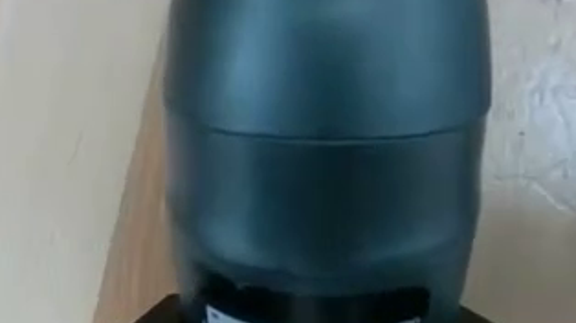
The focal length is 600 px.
> What distance is pixel [156, 182] from the camera at?
approx. 11.4 centimeters
> What distance separates pixel [501, 256] from the dark grey oval bottle located at [325, 162]?
approx. 5.8 centimeters
> Please compute the straight-line distance between pixel [488, 197] and pixel [479, 105].
approx. 4.2 centimeters
> Distance between pixel [156, 182] and pixel [494, 17] please
approx. 6.7 centimeters
> I'm checking: the dark grey oval bottle located at [325, 162] further than 15 centimeters from the camera? Answer yes or no.
no
> Need the closer of pixel [397, 81] and pixel [501, 256] to the camera.
pixel [397, 81]
> Determine whether pixel [479, 105] is positioned at a distance of less than 5 centimeters from the camera. Answer yes or no.
no
> How far does pixel [501, 169] lie from the point of view of this shot?
approx. 10.7 centimeters
